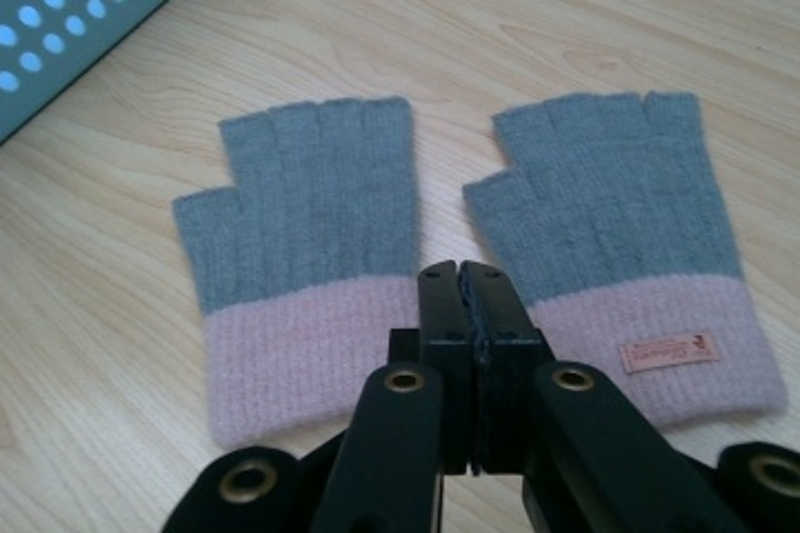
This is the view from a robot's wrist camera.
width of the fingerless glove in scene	93 mm
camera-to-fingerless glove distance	206 mm
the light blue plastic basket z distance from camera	237 mm
